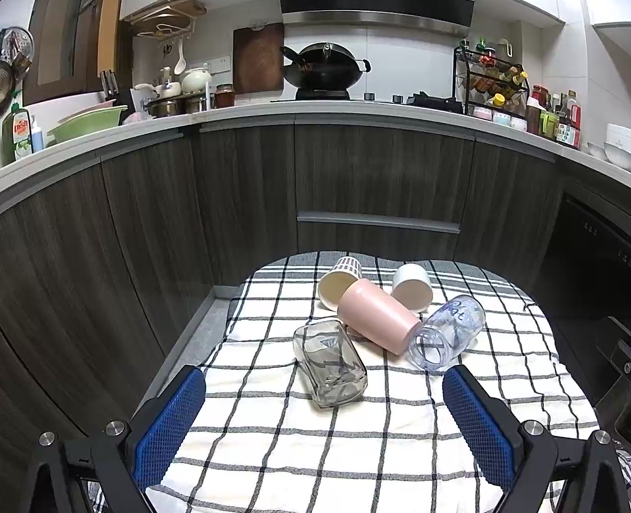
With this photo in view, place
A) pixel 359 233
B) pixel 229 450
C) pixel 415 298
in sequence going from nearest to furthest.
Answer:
pixel 229 450
pixel 415 298
pixel 359 233

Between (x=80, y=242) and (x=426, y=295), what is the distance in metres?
0.710

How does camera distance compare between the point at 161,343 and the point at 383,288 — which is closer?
the point at 383,288

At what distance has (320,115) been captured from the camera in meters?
0.840

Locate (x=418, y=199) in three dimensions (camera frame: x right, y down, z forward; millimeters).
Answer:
(350, -200, 932)

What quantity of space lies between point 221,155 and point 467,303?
2.965 feet

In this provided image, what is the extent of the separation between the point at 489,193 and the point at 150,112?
5.208 feet

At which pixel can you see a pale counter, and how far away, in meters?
[243,111], 0.837 meters

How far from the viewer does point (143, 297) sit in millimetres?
735

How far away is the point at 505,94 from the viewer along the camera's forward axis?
98.8 centimetres

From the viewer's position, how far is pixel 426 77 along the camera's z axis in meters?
1.164

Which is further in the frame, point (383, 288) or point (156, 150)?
point (156, 150)

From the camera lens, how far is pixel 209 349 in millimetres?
1001

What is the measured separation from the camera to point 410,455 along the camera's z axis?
0.239 m

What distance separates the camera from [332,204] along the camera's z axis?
0.988 metres

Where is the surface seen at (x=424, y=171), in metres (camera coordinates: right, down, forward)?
(0.359, -0.289, 0.881)

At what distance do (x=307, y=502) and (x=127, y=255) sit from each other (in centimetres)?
72.4

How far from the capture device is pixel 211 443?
252mm
